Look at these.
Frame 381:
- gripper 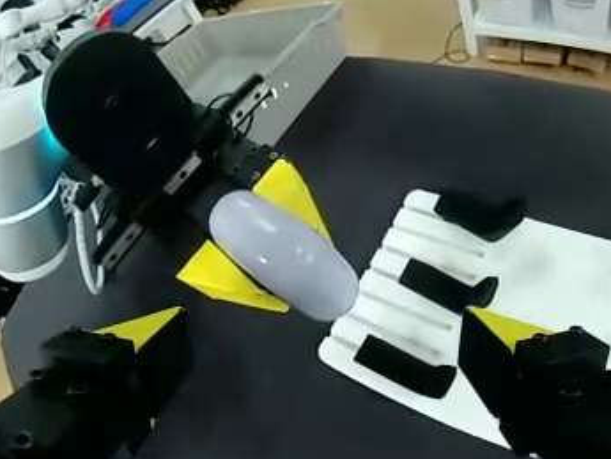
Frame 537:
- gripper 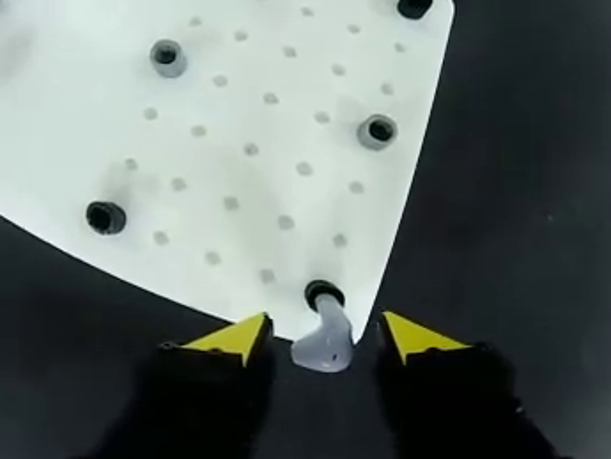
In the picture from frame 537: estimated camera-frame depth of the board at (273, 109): 129 mm
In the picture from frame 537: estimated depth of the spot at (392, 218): 135 mm
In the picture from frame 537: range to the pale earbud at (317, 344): 100 mm
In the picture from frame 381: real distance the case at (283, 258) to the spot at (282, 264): 2 mm
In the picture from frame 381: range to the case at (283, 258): 108 mm
